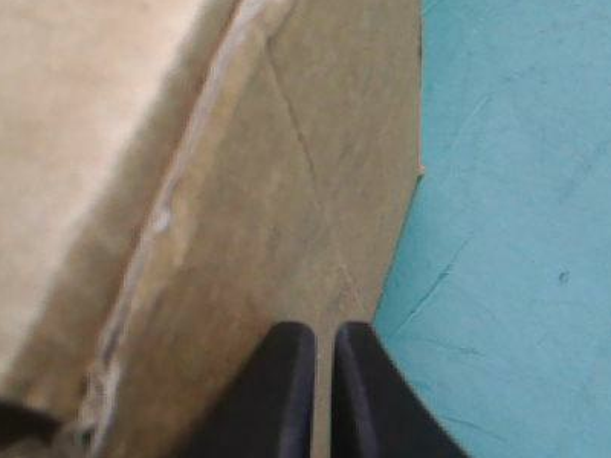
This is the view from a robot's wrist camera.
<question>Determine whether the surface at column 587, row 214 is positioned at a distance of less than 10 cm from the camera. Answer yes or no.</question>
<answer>No.</answer>
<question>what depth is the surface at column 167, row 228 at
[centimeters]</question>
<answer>It's 7.5 cm away.</answer>
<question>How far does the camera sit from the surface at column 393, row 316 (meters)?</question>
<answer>Roughly 0.246 m.</answer>
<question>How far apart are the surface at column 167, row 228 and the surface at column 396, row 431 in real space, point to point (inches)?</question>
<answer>Straight line: 1.4 in.</answer>
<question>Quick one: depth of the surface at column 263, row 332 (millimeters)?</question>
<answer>That's 115 mm.</answer>
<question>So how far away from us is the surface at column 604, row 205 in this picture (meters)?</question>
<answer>I'd estimate 0.248 m.</answer>
